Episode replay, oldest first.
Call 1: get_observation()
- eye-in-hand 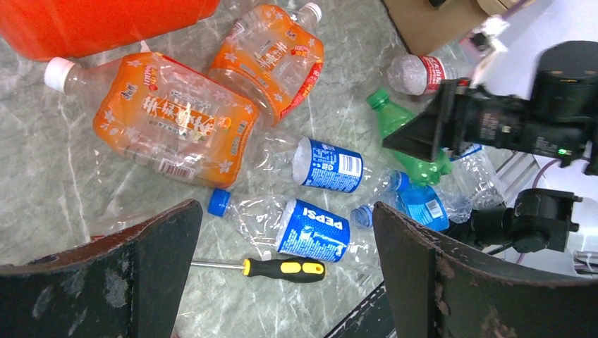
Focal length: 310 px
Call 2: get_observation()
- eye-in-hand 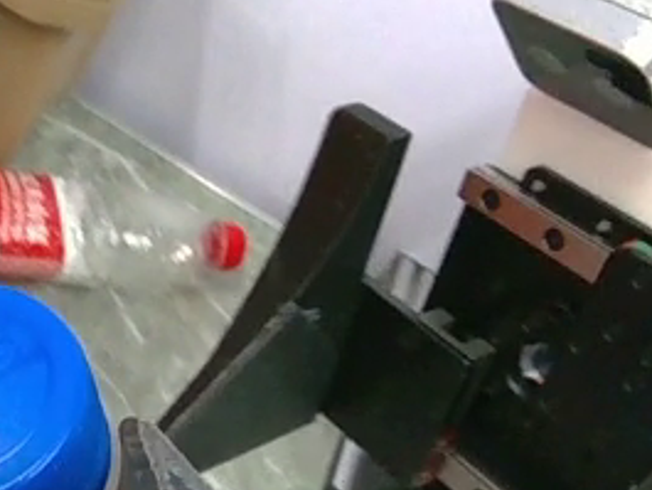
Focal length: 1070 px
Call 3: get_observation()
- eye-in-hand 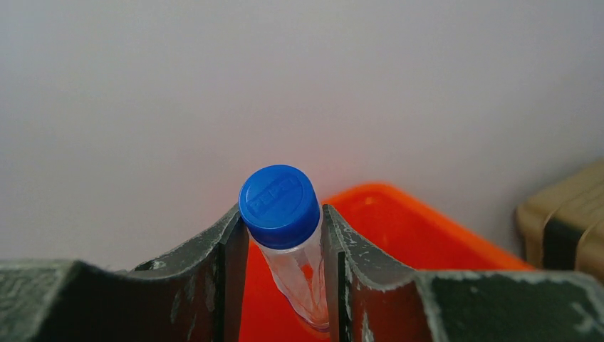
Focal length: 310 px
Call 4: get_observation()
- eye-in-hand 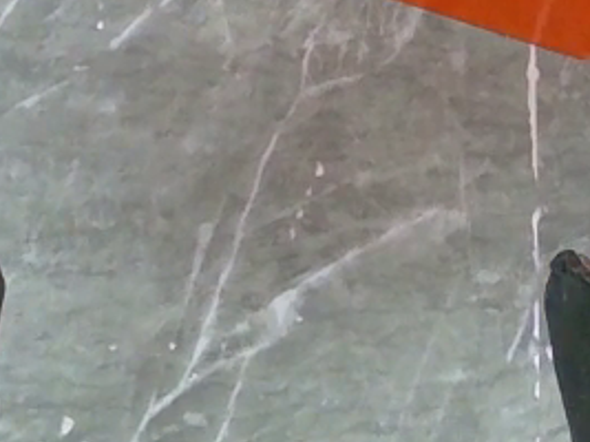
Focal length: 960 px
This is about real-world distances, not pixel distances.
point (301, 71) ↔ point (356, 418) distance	0.148 meters
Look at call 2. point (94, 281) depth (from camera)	0.643 meters
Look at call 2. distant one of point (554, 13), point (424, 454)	Point (424, 454)
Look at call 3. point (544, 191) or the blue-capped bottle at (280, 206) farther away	Point (544, 191)
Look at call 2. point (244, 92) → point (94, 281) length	0.244 meters
